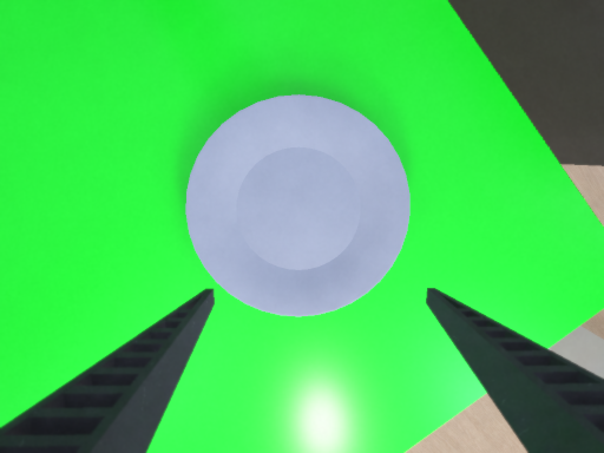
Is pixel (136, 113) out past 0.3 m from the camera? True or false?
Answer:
True.
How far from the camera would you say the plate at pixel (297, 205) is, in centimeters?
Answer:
The camera is 42.2 cm from the plate at pixel (297, 205).
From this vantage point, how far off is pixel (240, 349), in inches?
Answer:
18.3 in, roughly.
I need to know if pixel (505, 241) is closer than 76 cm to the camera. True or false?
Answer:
True.
